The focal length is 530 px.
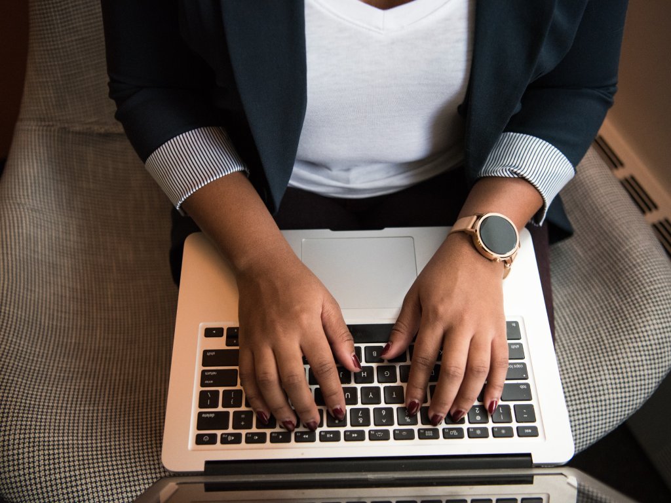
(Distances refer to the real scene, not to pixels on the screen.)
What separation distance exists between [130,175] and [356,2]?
598 millimetres

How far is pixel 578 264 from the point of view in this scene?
0.86m

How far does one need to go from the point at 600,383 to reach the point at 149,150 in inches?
27.2

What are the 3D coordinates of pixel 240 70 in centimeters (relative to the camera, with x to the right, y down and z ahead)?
(-10, -19, 56)

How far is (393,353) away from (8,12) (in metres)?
1.24

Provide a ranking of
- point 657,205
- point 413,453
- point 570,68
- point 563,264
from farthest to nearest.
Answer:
point 657,205 > point 563,264 > point 570,68 > point 413,453

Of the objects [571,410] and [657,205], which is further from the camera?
[657,205]

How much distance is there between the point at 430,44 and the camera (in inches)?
23.1

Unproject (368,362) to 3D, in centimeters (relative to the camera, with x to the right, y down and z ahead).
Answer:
(4, 13, 61)

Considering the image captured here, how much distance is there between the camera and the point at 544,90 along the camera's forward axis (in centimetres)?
72

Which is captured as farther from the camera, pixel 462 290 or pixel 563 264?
pixel 563 264

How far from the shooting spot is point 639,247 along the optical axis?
32.2 inches

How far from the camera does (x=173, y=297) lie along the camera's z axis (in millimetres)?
870

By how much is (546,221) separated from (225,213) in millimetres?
484

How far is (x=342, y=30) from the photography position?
0.57 m

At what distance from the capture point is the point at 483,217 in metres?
0.64

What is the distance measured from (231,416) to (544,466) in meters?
0.35

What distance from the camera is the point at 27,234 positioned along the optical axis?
85 centimetres

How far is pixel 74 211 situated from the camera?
917 millimetres

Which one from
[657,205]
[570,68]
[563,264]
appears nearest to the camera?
[570,68]

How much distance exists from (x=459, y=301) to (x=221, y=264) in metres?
0.31

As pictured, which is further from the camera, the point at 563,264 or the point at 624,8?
the point at 563,264

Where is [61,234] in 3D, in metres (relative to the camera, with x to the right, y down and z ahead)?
(-0.46, -0.03, 0.89)
